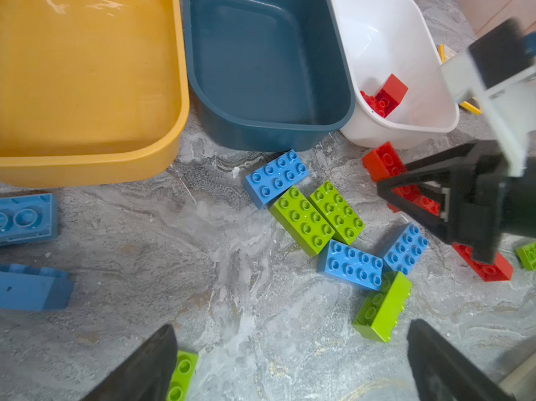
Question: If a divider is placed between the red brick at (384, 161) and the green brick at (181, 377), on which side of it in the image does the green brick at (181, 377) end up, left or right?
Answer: left

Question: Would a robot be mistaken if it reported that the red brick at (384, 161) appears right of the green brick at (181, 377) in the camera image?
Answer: no

